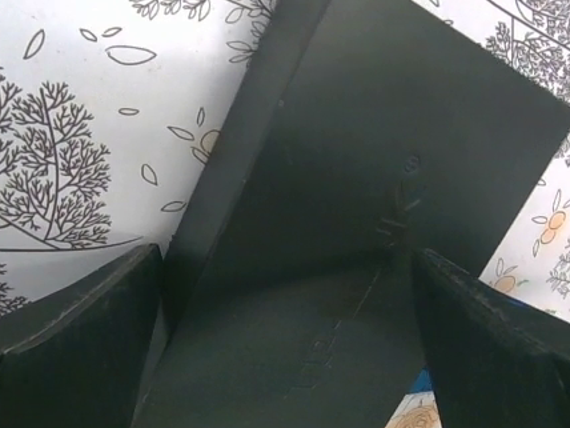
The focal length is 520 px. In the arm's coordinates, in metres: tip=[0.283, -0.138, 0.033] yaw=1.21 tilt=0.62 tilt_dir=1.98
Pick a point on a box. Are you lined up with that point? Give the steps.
Box: pixel (366, 194)
Going straight down, the gripper lands at: (284, 260)
Gap right in the picture: about 0.020 m
Gap up in the picture: about 0.020 m
Picture right, in the arm's axes = (cos(yaw), sin(yaw)) = (cos(1.21), sin(1.21)) = (0.353, 0.936)
Picture up, in the arm's axes = (-sin(yaw), cos(yaw)) = (-0.936, 0.353)
Move = gap right * picture right + gap up * picture up = 0.020 * (0.353, 0.936) + 0.020 * (-0.936, 0.353) = (-0.012, 0.026) m
Goal = tip + move = (0.283, -0.138) + (-0.012, 0.026) = (0.271, -0.112) m
Length of the move = sqrt((-0.012)^2 + 0.026^2) = 0.029 m
Lined up (within 0.02 m)? 0.029 >= 0.02, so no
